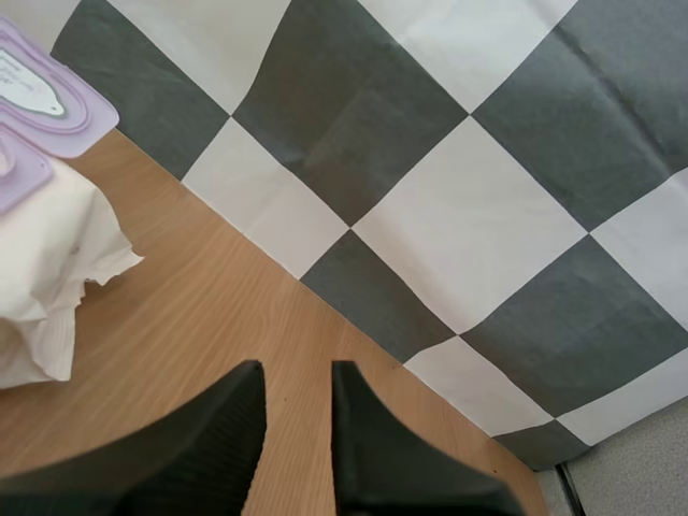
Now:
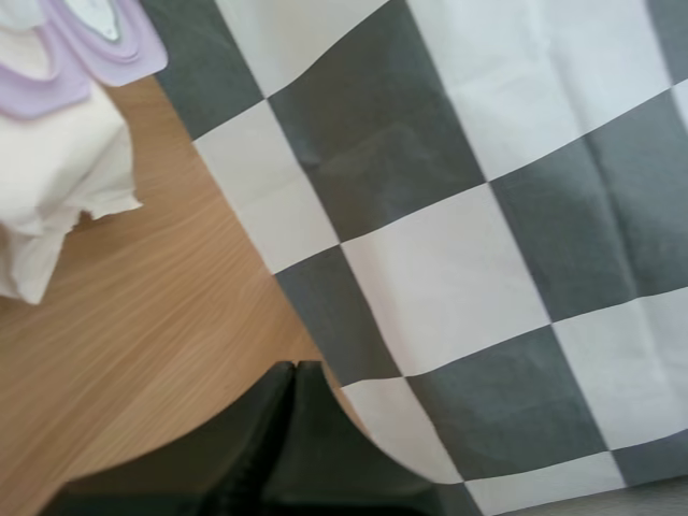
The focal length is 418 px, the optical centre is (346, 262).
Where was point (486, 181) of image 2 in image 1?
[468, 113]
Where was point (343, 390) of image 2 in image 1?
[405, 367]
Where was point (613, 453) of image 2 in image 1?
out of view
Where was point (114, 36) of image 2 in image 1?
[60, 111]
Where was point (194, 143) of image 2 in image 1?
[181, 183]
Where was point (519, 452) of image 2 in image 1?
[601, 372]
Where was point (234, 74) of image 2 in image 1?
[194, 104]
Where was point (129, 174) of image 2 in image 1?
[121, 233]
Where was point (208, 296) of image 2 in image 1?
[240, 320]
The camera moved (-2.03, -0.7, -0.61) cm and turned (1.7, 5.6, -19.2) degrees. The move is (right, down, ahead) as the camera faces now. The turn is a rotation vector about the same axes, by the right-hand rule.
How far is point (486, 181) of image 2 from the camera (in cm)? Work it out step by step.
Same point in image 1: (468, 113)
Lens distortion: small
Corrected for the turn = (468, 113) rotated by (-1.7, -5.6, 19.2) degrees = (463, 170)
Parallax in x = 463 - 486 = -23 px
Pixels from centre = 463 - 346 = 117 px
Depth = (focal length * move right - pixels from centre * move ahead) / parallax = (418 * (-2.03) - 117 * (-0.61)) / (-23) = (-848.54 - (-71.37)) / (-23) = -777.17 / (-23) = 33.8 cm
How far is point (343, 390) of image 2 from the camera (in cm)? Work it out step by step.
Same point in image 1: (405, 367)
Lens distortion: small
Corrected for the turn = (405, 367) rotated by (-1.7, -5.6, 19.2) degrees = (325, 386)
Parallax in x = 325 - 343 = -18 px
Pixels from centre = 325 - 346 = -21 px
Depth = (focal length * move right - pixels from centre * move ahead) / parallax = (418 * (-2.03) - (-21) * (-0.61)) / (-18) = (-848.54 - 12.81) / (-18) = -861.35 / (-18) = 47.9 cm
